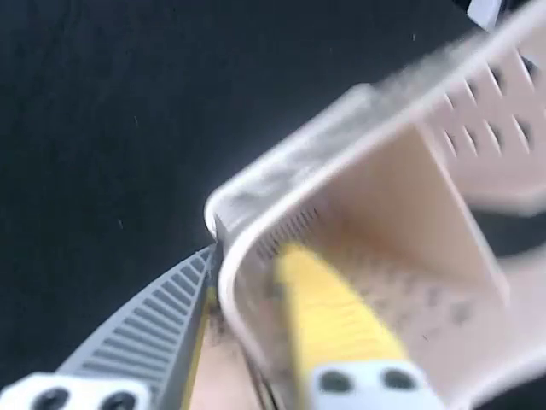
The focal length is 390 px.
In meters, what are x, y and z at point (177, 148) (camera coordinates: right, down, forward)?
(-0.052, -0.031, 0.235)

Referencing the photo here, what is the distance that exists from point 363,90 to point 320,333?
0.711 feet

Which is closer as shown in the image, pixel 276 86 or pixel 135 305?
pixel 135 305

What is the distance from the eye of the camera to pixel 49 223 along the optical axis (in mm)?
215

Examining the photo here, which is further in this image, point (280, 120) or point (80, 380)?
point (280, 120)

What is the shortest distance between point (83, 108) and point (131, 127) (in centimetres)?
2.8

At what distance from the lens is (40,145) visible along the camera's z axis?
0.704 ft

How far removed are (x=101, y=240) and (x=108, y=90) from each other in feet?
0.284

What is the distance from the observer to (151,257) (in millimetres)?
229

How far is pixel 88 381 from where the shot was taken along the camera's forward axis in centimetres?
7.2

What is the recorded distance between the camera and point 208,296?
11.3 cm

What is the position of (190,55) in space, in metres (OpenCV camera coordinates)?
(-0.044, -0.089, 0.239)

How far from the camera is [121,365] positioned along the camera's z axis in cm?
8.0

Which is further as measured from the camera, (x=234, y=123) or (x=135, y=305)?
(x=234, y=123)

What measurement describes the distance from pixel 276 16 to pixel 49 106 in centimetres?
15.0

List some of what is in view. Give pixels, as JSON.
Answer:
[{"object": "basket", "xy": [409, 187]}]

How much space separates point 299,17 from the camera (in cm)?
26.1

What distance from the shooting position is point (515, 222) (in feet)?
0.988
